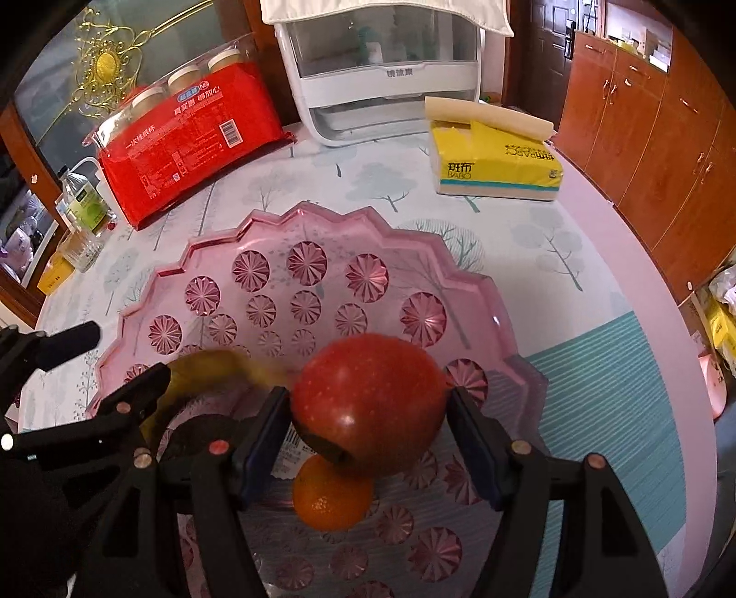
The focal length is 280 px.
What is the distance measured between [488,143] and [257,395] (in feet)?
0.970

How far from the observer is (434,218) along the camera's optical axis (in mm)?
247

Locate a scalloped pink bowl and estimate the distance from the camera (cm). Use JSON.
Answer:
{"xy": [322, 221], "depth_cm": 16.9}

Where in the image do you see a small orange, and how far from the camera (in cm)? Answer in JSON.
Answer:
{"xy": [331, 497], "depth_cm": 11.1}

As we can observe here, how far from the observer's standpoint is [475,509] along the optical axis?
0.314ft

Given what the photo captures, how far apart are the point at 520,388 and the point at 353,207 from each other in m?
0.229

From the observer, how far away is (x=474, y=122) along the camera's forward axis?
0.212m

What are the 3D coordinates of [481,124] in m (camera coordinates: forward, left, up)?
(0.214, -0.111, 0.190)

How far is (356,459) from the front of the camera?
0.306 ft

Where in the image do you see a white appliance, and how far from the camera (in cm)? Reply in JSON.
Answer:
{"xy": [382, 83], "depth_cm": 24.8}

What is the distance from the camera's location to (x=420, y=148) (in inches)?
12.33

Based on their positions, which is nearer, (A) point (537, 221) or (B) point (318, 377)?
(B) point (318, 377)

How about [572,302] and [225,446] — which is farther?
[572,302]

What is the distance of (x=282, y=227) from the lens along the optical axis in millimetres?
175

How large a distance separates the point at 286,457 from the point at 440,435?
0.098 meters

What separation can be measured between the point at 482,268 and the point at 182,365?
23.5cm

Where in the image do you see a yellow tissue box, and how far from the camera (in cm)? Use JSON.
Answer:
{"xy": [497, 161], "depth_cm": 21.5}

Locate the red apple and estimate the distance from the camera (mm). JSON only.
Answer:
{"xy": [368, 400], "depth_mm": 92}

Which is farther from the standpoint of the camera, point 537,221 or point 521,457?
point 537,221

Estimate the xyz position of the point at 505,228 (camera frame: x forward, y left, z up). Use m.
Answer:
(0.232, -0.128, 0.083)

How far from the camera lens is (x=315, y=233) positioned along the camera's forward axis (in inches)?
6.83

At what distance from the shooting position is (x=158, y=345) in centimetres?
16.6

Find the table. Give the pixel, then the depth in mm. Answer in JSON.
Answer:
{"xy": [543, 230], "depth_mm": 227}
